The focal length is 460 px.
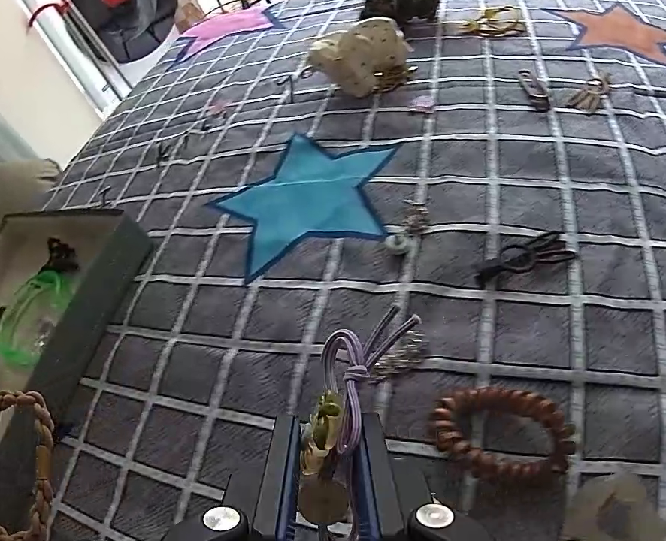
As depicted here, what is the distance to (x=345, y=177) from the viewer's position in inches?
11.39

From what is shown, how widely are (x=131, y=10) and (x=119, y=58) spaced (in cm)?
20.9

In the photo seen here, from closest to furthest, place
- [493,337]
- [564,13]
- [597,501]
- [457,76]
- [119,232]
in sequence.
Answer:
1. [597,501]
2. [493,337]
3. [119,232]
4. [457,76]
5. [564,13]

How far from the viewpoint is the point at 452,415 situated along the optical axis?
0.569 ft

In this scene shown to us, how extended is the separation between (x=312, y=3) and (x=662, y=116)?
0.443m

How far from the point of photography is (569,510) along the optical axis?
0.144 meters

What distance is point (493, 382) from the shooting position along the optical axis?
187 mm

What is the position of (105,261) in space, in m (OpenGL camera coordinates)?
(-0.145, 0.008, -0.271)

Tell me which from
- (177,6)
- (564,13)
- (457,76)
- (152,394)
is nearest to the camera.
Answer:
(152,394)

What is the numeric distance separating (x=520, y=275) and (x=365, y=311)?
0.079m

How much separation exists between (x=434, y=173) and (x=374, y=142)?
5.6 cm

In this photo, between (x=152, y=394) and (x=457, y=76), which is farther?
(x=457, y=76)

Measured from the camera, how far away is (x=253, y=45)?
1.592ft

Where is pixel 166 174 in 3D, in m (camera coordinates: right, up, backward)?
(-0.137, 0.081, -0.361)

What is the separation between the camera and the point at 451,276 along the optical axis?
0.223 meters

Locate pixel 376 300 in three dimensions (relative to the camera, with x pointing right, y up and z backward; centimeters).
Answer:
(2.1, -1.5, -22.9)

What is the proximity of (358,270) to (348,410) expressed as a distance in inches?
5.17

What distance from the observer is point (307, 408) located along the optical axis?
203 millimetres

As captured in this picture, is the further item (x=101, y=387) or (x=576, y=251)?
(x=101, y=387)

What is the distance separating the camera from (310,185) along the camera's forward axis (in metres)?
0.295

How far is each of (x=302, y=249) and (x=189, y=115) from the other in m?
0.239

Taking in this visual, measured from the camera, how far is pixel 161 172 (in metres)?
0.367

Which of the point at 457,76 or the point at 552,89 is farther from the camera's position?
the point at 457,76
